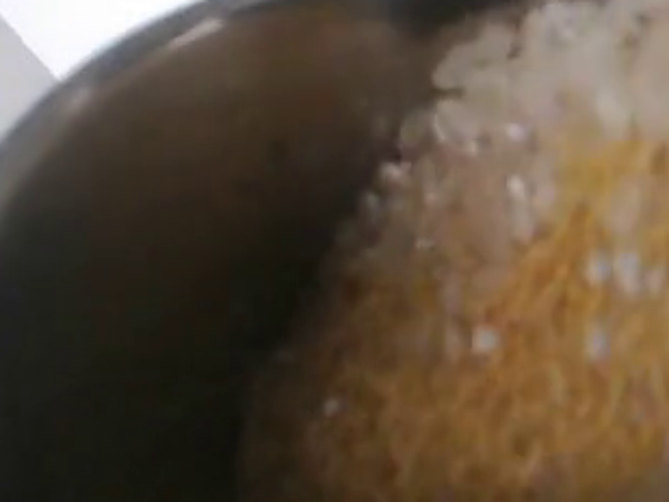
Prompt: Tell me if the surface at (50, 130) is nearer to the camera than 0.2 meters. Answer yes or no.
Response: yes

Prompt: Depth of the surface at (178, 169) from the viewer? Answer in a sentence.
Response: It's about 0.105 meters away.

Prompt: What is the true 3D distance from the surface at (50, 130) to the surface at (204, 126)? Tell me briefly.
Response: Looks like 0.017 meters.

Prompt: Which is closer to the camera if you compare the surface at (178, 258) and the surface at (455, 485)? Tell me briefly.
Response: The surface at (455, 485), by the look of it.

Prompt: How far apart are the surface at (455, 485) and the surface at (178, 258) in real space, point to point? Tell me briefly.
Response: Straight line: 0.039 meters.

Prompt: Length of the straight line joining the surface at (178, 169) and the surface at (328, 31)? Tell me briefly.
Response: Around 0.020 meters.

